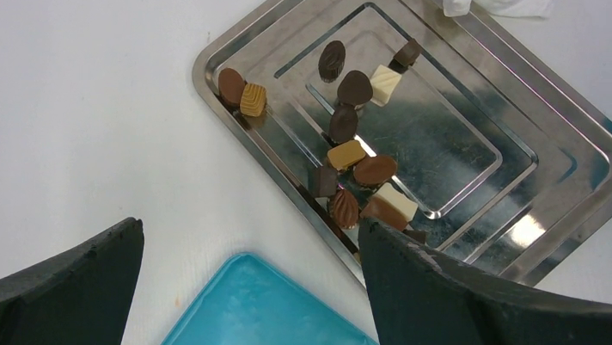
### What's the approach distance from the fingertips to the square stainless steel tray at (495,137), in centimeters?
approx. 15.8cm

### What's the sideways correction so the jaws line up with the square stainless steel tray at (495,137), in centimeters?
right by 22.2cm

